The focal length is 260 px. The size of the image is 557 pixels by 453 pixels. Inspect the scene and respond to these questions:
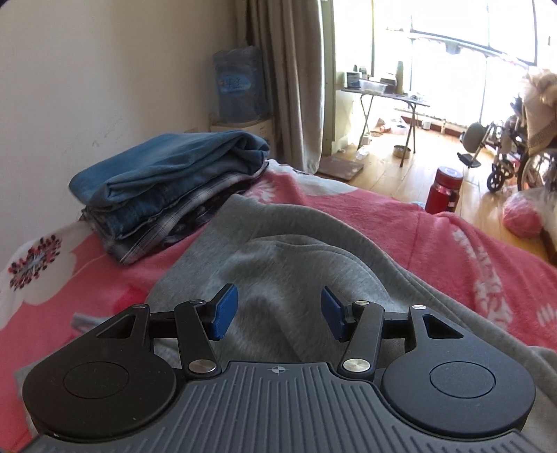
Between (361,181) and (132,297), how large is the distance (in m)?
1.376

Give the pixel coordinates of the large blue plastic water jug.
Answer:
[238, 87]

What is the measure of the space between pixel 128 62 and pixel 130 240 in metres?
0.992

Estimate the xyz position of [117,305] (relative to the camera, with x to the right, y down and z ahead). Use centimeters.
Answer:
(-15.3, 7.2, 20.3)

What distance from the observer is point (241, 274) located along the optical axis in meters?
0.225

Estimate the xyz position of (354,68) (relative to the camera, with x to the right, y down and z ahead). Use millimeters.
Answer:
(518, -1110, 1502)

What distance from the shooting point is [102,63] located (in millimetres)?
685

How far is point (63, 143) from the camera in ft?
2.286

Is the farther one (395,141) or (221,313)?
(395,141)

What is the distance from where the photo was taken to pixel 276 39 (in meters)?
0.969

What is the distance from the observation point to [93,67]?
66.1 centimetres

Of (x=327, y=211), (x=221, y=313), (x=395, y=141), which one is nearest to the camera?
(x=221, y=313)

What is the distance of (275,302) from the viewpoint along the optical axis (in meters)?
0.192

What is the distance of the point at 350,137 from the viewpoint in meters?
1.794

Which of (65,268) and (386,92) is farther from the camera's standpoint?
(386,92)

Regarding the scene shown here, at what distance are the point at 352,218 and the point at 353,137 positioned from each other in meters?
1.716

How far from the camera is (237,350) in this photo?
0.560ft

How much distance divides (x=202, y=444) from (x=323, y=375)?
0.034 metres
